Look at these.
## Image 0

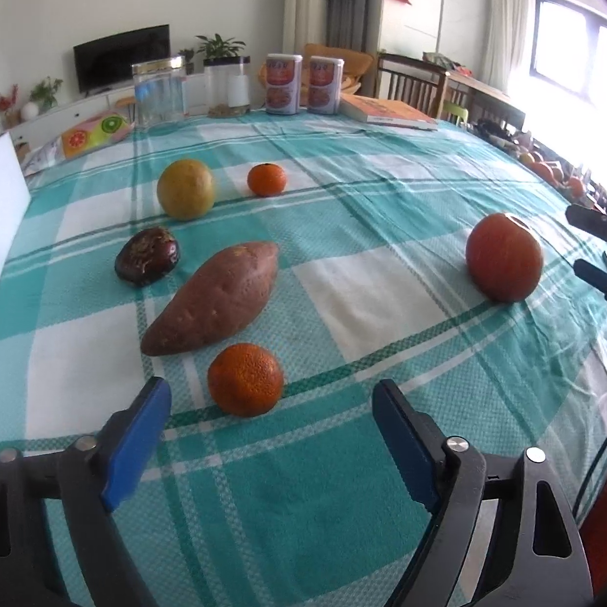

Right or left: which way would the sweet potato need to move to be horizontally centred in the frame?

Right

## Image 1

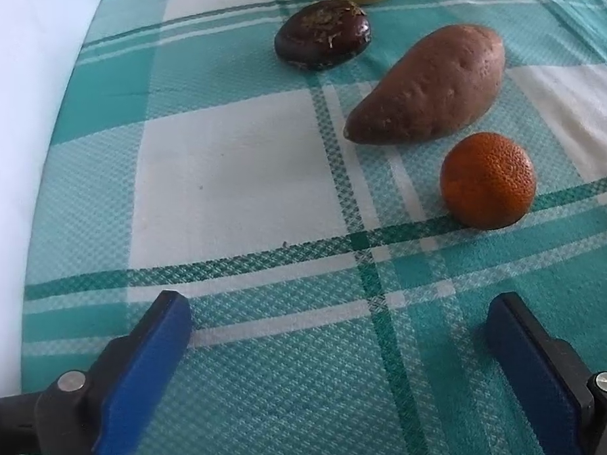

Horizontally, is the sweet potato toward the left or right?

Right

